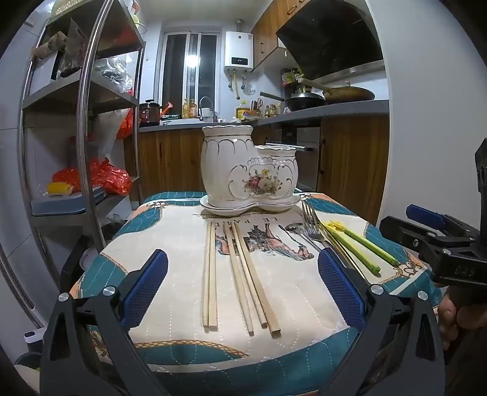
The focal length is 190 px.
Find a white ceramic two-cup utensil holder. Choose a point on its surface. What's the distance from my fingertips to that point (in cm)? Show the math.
Where the fingertips would meet: pixel (240, 249), depth: about 13.1 cm
White ceramic two-cup utensil holder: pixel (248, 170), depth: about 29.1 cm
Forward = object depth - fingertip depth = 29.1 - 13.1 = 16.0 cm
Right of the fingertips: about 1.2 cm
Down from the fingertips: about -8.1 cm
Distance = sqrt(forward^2 + right^2 + down^2) = sqrt(16.0^2 + 1.2^2 + (-8.1)^2) = 18.0 cm
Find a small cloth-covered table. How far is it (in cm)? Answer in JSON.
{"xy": [170, 243], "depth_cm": 23.2}
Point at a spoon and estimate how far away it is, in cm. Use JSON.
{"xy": [293, 228], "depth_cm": 28.3}
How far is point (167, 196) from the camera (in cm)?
37.9
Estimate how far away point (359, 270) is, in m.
0.17
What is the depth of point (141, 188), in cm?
96.2
